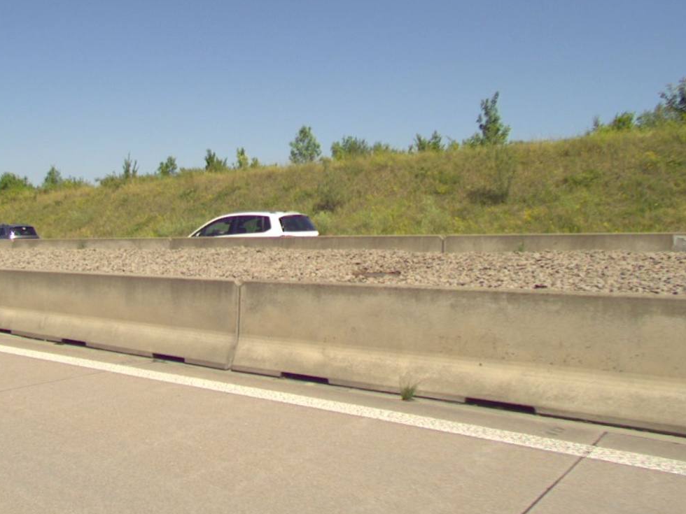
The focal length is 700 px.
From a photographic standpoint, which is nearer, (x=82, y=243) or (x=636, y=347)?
(x=636, y=347)

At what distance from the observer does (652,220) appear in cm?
2956

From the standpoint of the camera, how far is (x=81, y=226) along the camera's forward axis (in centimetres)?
4971

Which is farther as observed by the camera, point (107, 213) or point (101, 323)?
point (107, 213)

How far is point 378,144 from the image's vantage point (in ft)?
149

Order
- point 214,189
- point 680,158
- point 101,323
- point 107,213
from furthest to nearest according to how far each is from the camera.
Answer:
1. point 107,213
2. point 214,189
3. point 680,158
4. point 101,323

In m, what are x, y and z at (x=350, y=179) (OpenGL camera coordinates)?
(0.31, 4.36, -40.85)

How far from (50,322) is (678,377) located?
7974 mm

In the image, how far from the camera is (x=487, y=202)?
34.5m

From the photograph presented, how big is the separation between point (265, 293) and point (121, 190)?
161 ft

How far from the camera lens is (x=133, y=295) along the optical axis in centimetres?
900

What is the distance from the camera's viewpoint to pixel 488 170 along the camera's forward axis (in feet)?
121

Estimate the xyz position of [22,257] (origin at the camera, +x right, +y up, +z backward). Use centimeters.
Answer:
(-717, -1, -1477)

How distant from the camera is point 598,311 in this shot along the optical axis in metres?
6.19

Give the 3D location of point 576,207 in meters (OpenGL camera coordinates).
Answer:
(9.53, 2.07, -31.42)

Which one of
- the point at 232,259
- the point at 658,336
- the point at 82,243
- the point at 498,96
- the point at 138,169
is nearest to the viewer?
the point at 658,336

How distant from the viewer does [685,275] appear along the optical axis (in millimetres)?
7762

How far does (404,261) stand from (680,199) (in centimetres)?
2330

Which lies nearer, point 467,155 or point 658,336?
point 658,336

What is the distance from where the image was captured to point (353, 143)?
152ft

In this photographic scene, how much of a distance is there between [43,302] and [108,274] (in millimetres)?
1386

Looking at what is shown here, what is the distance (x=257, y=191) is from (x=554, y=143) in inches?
688

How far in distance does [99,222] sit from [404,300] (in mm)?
46499
